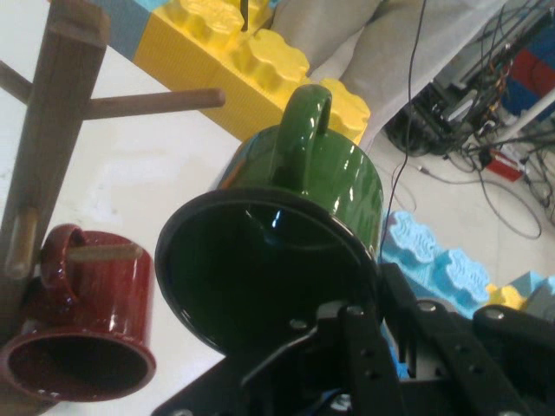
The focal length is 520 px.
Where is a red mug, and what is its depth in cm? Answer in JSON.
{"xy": [80, 348], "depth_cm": 42.3}
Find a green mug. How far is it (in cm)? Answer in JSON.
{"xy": [261, 269], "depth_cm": 23.0}
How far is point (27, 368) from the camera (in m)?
0.38
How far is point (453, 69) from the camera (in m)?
2.02
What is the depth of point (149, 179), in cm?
60.1
